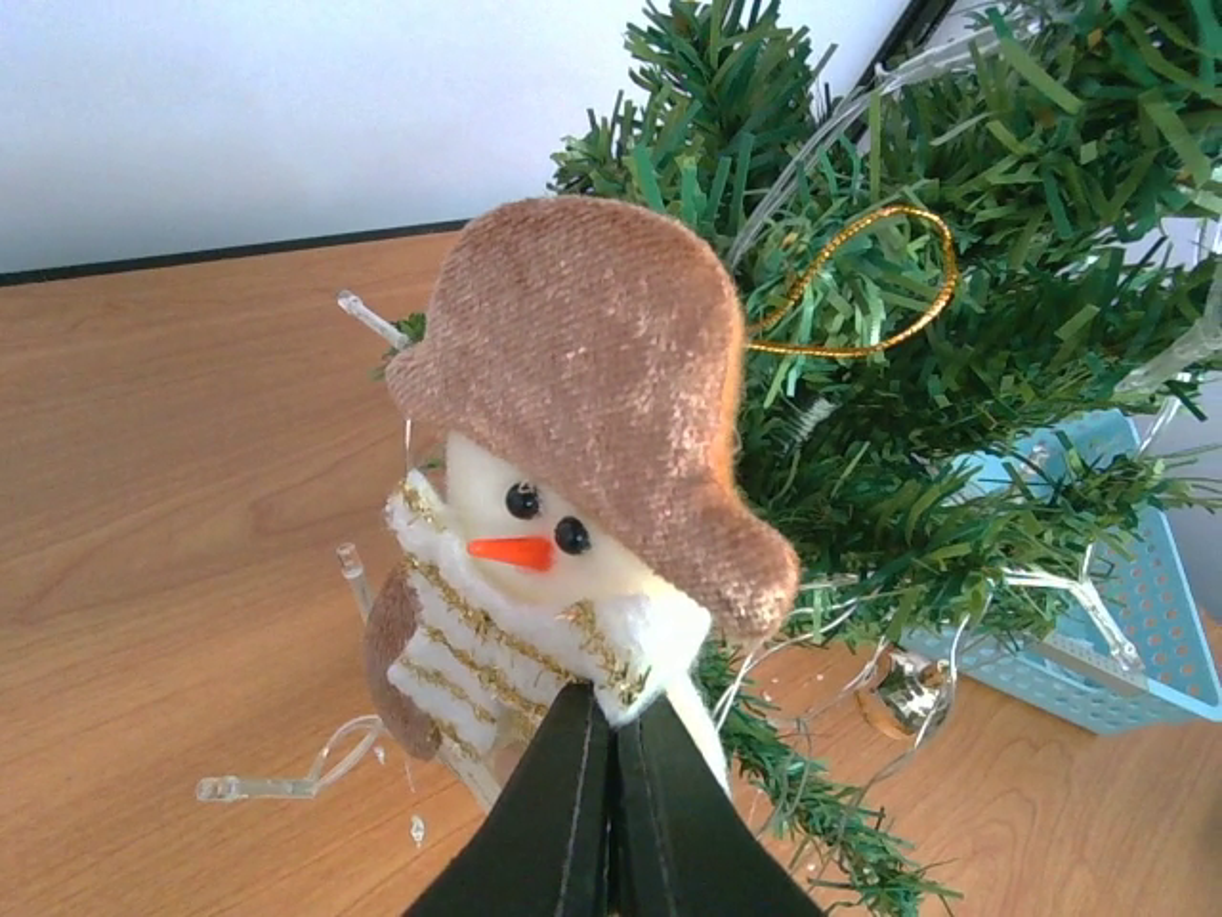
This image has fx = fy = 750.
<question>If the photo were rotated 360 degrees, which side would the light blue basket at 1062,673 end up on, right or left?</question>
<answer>right</answer>
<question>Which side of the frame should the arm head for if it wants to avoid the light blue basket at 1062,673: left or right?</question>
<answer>left</answer>
